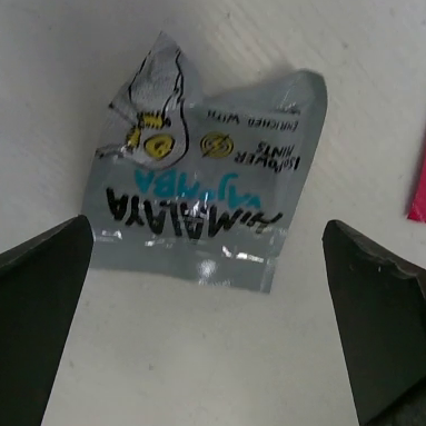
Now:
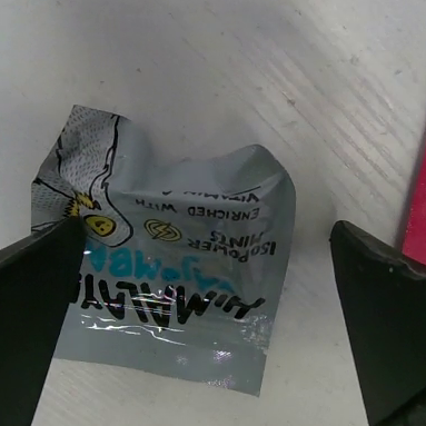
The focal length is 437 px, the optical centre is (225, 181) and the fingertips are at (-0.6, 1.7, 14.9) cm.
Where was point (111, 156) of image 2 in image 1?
[181, 80]
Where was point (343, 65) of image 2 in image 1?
[383, 15]
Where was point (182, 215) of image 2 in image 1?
[243, 126]
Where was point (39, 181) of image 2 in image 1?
[112, 106]
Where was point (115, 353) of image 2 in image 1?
[149, 263]
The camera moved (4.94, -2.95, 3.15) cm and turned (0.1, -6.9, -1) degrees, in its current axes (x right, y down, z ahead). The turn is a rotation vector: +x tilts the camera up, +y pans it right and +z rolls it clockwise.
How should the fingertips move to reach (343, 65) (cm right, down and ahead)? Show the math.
Same point in image 1: (383, 15)
Lens distortion: small
With the camera's turn undone = (383, 15) rotated by (-0.1, 6.9, 1) degrees = (448, 10)
Disparity in x = 448 - 343 = 105 px
Pixels from centre = 448 - 225 = 223 px
Depth = (focal length * move right - pixels from centre * move ahead) / disparity = (437 * 4.94 - 223 * 3.15) / 105 = (2158.78 - 702.45) / 105 = 1456.33 / 105 = 13.9 cm
Right of the camera = (x - centre x) * depth / focal length = (343 - 225) * 13.9 / 437 = 3.8 cm
Down from the camera = (y - centre y) * depth / focal length = (65 - 181) * 13.9 / 437 = -3.7 cm
From the fingertips = (right, down, depth) - fingertips = (3.8, -3.7, 13.9) - (-0.6, 1.7, 14.9) = (4.4, -5.4, -1.0) cm
Between the fingers? no
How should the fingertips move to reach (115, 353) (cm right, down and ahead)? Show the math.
Same point in image 1: (149, 263)
Lens distortion: small
With the camera's turn undone = (149, 263) rotated by (-0.1, 6.9, 1) degrees = (201, 262)
Disparity in y = 262 - 353 = -91 px
Pixels from centre = 262 - 181 = 81 px
Depth = (focal length * move down - pixels from centre * move ahead) / disparity = (437 * (-2.95) - 81 * 3.15) / (-91) = (-1289.15 - 255.15) / (-91) = -1544.3 / (-91) = 17.0 cm
Right of the camera = (x - centre x) * depth / focal length = (115 - 225) * 17.0 / 437 = -4.3 cm
Down from the camera = (y - centre y) * depth / focal length = (353 - 181) * 17.0 / 437 = 6.7 cm
From the fingertips = (right, down, depth) - fingertips = (-4.3, 6.7, 17.0) - (-0.6, 1.7, 14.9) = (-3.7, 5.0, 2.1) cm
Between the fingers? no
